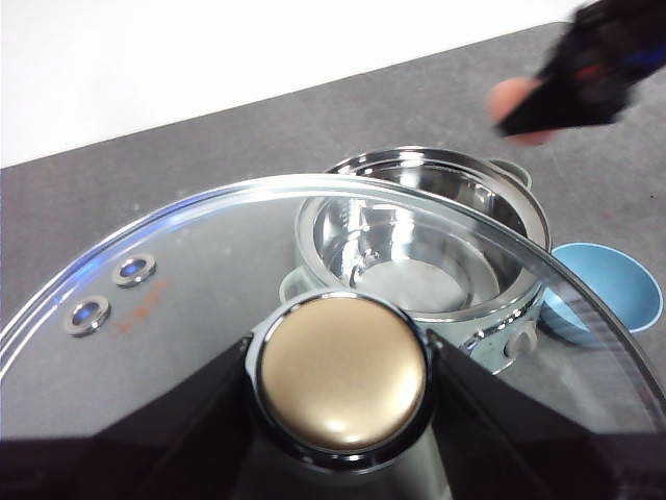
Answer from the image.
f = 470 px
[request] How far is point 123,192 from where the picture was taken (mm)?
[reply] About 716 mm
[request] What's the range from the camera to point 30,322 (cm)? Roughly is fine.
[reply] About 16 cm
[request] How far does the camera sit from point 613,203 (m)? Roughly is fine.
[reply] About 0.66 m
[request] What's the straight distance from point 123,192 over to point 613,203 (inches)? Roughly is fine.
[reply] About 28 in
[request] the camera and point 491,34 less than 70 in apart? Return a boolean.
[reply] True
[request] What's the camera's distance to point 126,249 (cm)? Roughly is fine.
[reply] About 18 cm
